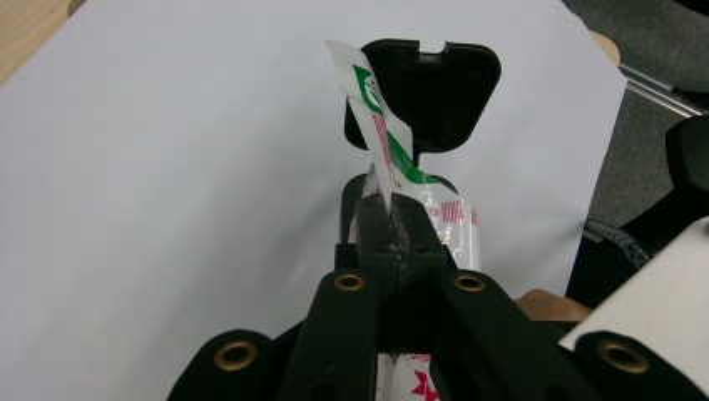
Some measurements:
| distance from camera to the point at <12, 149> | 30 cm |
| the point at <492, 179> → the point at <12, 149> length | 41 cm |
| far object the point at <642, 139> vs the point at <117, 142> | The point at <642, 139> |
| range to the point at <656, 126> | 110 cm |
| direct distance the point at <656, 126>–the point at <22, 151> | 146 cm |
